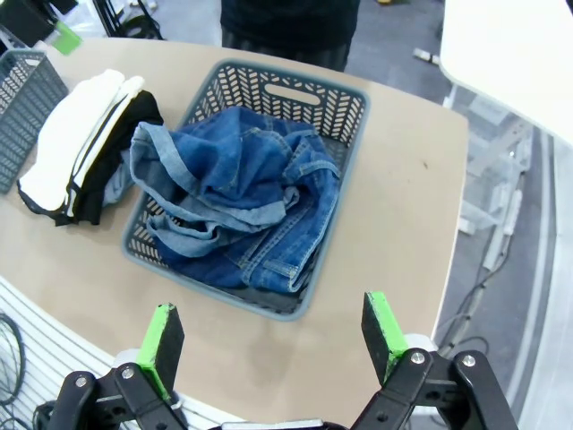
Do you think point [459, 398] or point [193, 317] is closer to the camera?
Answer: Point [459, 398] sits closer.
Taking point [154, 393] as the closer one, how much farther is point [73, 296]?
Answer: Around 36.6 cm deeper.
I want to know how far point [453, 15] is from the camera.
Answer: The depth is 64.2 cm.
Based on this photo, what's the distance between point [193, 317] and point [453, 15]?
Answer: My estimate is 90.0 cm.
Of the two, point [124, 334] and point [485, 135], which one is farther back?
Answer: Point [485, 135] is further.
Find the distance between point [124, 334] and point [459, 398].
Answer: That's roughly 47.0 cm.
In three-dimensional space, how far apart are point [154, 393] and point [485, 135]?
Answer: Close to 187.8 cm.
